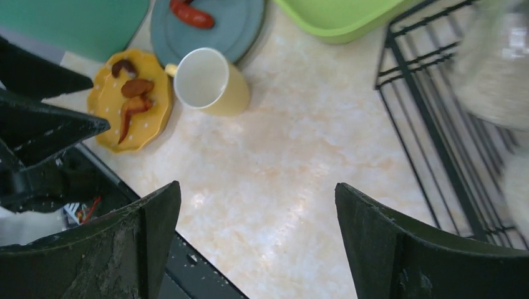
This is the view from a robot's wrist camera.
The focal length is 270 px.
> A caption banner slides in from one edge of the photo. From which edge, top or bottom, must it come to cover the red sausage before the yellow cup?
top
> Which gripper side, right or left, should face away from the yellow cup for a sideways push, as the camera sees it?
right
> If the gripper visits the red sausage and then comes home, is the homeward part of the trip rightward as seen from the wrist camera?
yes
